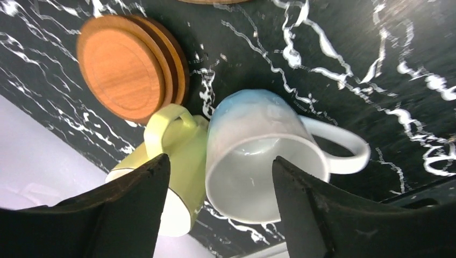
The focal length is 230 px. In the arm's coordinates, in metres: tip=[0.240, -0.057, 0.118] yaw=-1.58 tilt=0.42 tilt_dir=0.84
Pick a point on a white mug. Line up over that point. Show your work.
White mug: at (258, 130)
Where the gripper would land: (225, 148)
Gap right in the image ≈ 0.019 m
Gap up in the image ≈ 0.012 m
Image right, in the arm's axes = (cos(yaw), sin(yaw)) = (cos(-1.58), sin(-1.58)) = (-0.009, -1.000)
Image up, in the arm's axes = (-sin(yaw), cos(yaw)) = (1.000, -0.009)
Move = gap right × image right + gap up × image up = 0.019 × (-0.009, -1.000) + 0.012 × (1.000, -0.009) = (0.012, -0.019) m
Goal = tip + move = (0.240, -0.057) + (0.012, -0.019) = (0.252, -0.076) m
Distance to move = √(0.012² + (-0.019)²) = 0.022 m
Lined up to begin with (within 0.02 m)? 0.022 ≥ 0.02, so no
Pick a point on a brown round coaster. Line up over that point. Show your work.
Brown round coaster: at (160, 34)
Where the gripper would land: (225, 148)
Gap right in the image ≈ -0.085 m
Gap up in the image ≈ 0.053 m
Image right, in the arm's axes = (cos(yaw), sin(yaw)) = (cos(-1.58), sin(-1.58)) = (-0.009, -1.000)
Image up, in the arm's axes = (-sin(yaw), cos(yaw)) = (1.000, -0.009)
Move = gap right × image right + gap up × image up = -0.085 × (-0.009, -1.000) + 0.053 × (1.000, -0.009) = (0.054, 0.085) m
Goal = tip + move = (0.240, -0.057) + (0.054, 0.085) = (0.294, 0.028) m
Distance to move = √(0.054² + 0.085²) = 0.101 m
Lined up to begin with (within 0.02 m)? 0.101 ≥ 0.02, so no
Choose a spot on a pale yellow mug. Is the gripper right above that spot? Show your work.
Pale yellow mug: at (175, 135)
Where the gripper would land: (225, 148)
Gap right in the image ≈ -0.054 m
Gap up in the image ≈ -0.017 m, after correcting for the viewing angle (in raw pixels, the point is above the landing spot)
Image right, in the arm's axes = (cos(yaw), sin(yaw)) = (cos(-1.58), sin(-1.58)) = (-0.009, -1.000)
Image up, in the arm's axes = (-sin(yaw), cos(yaw)) = (1.000, -0.009)
Move = gap right × image right + gap up × image up = -0.054 × (-0.009, -1.000) + (-0.017) × (1.000, -0.009) = (-0.017, 0.054) m
Goal = tip + move = (0.240, -0.057) + (-0.017, 0.054) = (0.223, -0.003) m
Distance to move = √((-0.017)² + 0.054²) = 0.057 m
Lined up (within 0.02 m)? 0.057 ≥ 0.02, so no
